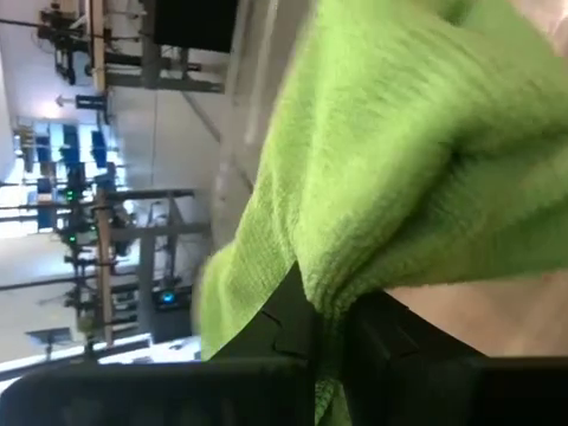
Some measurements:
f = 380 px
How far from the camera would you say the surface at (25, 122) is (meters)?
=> roughly 3.97 meters
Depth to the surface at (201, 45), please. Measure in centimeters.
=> roughly 220 centimeters
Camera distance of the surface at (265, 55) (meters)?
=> roughly 2.12 meters
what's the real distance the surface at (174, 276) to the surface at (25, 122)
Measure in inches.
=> roughly 93 inches
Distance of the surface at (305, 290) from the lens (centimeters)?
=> roughly 8 centimeters
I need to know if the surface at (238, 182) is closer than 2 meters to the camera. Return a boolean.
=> false
